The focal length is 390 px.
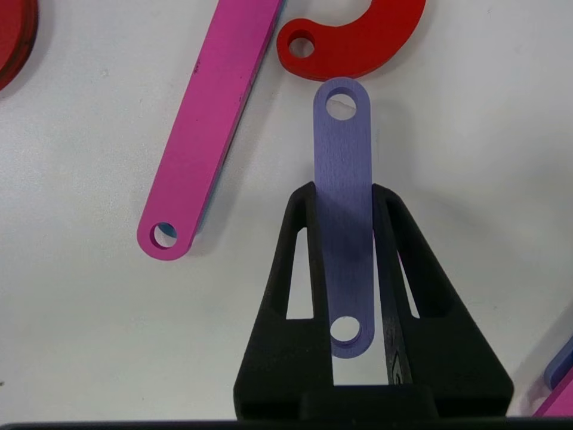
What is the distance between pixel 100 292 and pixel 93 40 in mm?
96

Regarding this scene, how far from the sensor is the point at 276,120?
5.79 inches

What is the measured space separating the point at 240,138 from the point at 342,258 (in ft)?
0.202

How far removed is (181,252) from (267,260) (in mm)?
32

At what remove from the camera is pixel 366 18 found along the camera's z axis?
0.135 m

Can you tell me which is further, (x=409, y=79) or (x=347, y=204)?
(x=409, y=79)

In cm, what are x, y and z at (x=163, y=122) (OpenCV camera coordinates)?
(-4.6, -3.5, 14.9)

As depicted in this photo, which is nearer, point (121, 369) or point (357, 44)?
point (357, 44)

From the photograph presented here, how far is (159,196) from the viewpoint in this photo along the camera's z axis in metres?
0.143

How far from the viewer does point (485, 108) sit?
0.143m

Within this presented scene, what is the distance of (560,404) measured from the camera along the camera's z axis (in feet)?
0.460

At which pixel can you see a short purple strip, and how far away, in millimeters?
(341,143), 118 millimeters

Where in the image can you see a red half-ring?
(356, 41)

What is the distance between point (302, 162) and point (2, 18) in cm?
11.5

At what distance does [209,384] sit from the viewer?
0.158 m

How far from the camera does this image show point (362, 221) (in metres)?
0.120

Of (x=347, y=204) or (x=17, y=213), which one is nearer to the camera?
(x=347, y=204)

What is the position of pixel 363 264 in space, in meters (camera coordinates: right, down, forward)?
(0.024, 0.015, 0.120)

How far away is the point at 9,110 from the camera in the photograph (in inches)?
5.94

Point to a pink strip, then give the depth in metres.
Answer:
[206,131], 0.139 metres
